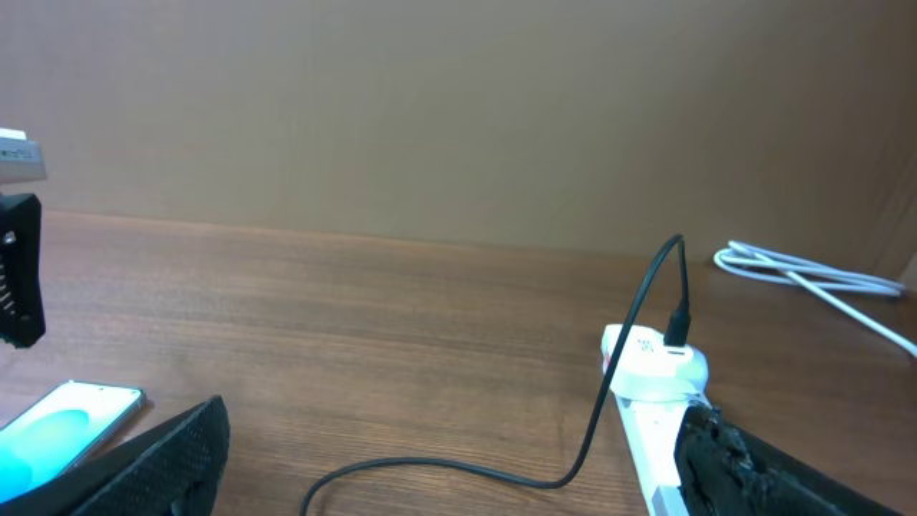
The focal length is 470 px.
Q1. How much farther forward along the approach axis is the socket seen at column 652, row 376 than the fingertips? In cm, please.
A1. 19.2 centimeters.

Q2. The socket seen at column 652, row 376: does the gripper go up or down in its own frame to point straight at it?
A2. Down.

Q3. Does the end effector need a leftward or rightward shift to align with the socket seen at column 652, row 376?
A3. Right.

